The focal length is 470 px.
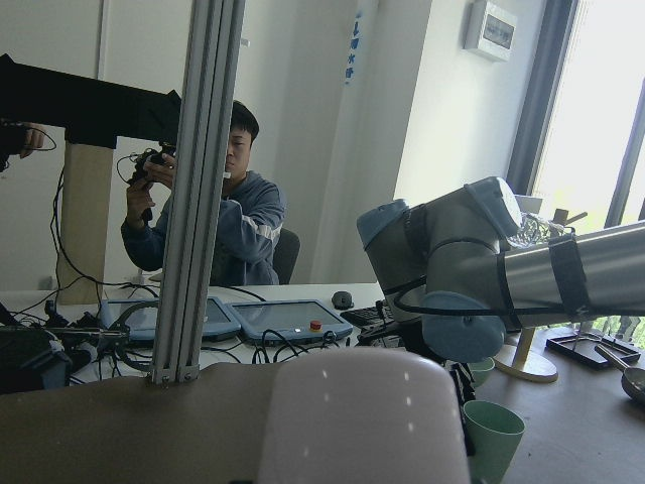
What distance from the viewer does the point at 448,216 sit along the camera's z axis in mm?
535

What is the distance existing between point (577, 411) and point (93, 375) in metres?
0.878

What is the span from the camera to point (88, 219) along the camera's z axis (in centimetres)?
115.8

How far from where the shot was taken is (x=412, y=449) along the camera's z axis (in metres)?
0.100

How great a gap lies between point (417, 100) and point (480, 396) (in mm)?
1923

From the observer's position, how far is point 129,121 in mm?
1140

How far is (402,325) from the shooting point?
596 millimetres

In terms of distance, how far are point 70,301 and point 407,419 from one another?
1.238 meters

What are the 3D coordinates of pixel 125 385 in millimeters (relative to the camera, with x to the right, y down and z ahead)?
(-280, 200, 665)

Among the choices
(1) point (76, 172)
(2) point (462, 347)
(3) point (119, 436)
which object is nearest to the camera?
(2) point (462, 347)

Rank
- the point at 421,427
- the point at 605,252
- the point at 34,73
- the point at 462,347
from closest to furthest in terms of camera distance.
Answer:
the point at 421,427, the point at 605,252, the point at 462,347, the point at 34,73

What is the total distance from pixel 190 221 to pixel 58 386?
0.315m

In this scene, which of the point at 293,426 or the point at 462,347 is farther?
the point at 462,347

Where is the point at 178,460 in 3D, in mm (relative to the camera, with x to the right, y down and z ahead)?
(-165, 247, 536)

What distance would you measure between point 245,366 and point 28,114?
77.5 cm

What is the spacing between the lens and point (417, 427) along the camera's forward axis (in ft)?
0.339

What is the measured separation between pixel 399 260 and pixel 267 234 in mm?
975

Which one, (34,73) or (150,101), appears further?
(150,101)

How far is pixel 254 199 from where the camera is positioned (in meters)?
1.619

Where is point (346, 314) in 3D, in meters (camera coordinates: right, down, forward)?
(0.069, 0.205, 1.389)

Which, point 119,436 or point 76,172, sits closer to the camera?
point 119,436

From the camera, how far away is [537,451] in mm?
682

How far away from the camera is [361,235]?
611mm
